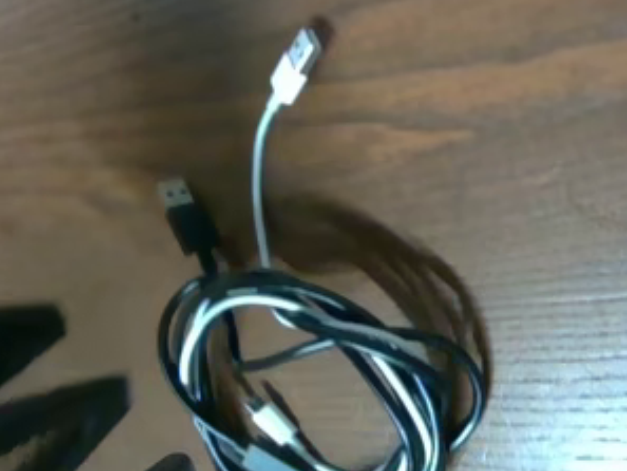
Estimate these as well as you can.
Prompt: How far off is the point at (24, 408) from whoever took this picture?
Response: It's 20.1 cm away.

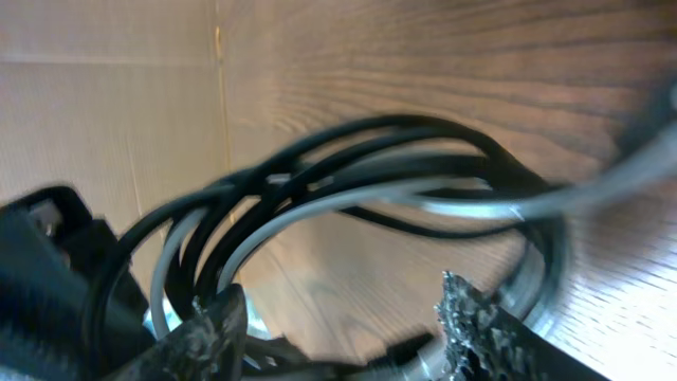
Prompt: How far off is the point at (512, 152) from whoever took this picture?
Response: It's 18.3 cm away.

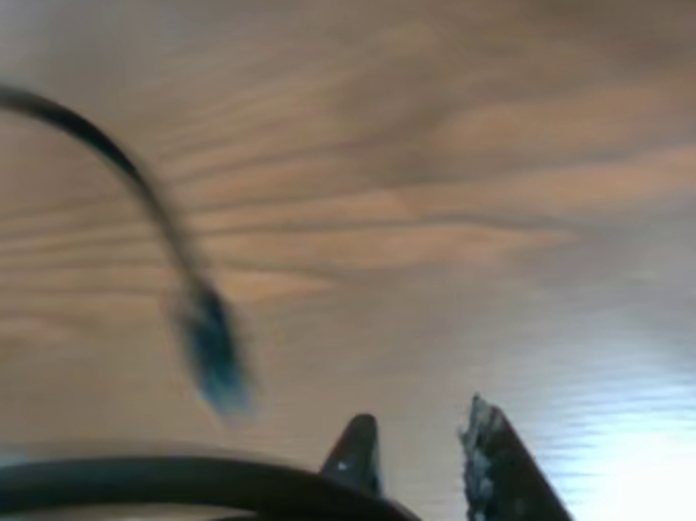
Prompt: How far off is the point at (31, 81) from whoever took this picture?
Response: It's 36.4 cm away.

